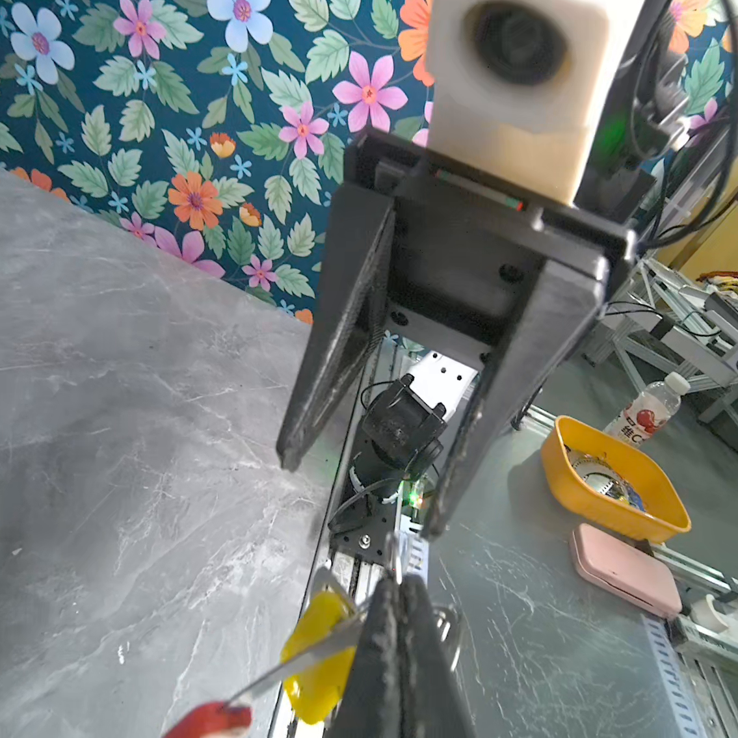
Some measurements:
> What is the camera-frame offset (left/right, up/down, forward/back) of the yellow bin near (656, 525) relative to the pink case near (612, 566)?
Right by 10 cm, then up by 3 cm, then forward by 7 cm.
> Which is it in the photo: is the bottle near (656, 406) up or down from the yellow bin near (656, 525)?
Up.
